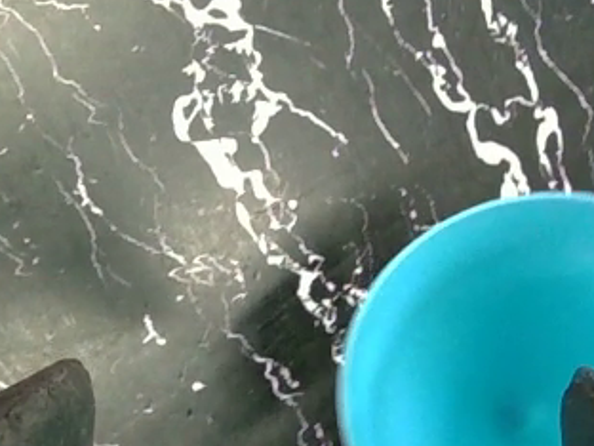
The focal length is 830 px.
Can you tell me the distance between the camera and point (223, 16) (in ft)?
1.263

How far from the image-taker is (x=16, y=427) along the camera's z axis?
0.110 m

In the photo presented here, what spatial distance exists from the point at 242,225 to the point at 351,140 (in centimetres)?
7.4

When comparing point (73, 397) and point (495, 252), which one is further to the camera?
point (495, 252)

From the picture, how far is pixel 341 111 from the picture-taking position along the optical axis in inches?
16.43

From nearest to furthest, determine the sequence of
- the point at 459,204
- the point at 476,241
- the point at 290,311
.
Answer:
the point at 476,241, the point at 290,311, the point at 459,204

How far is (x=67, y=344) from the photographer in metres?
0.357

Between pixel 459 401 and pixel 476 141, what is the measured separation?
294 mm

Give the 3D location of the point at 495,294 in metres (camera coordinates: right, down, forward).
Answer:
(0.045, 0.016, 0.182)

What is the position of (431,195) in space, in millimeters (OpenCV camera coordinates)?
(73, -15, 447)

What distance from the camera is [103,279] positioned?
36.3cm

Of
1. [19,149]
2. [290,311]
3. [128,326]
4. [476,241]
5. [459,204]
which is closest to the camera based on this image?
[476,241]

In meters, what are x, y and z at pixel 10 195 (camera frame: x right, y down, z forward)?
(-0.117, -0.011, 0.343)

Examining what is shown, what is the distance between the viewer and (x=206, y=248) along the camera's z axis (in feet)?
1.266

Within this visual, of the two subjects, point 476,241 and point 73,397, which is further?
point 476,241

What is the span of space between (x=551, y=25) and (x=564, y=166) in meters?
0.083

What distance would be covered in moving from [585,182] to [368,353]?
0.374 m

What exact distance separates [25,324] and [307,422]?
14.8 centimetres

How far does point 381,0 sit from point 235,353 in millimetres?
192

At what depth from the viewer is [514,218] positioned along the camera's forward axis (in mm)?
172

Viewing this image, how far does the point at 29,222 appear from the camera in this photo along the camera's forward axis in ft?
1.141

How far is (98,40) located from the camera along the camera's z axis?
0.358 m

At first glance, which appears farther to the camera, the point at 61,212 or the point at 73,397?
the point at 61,212
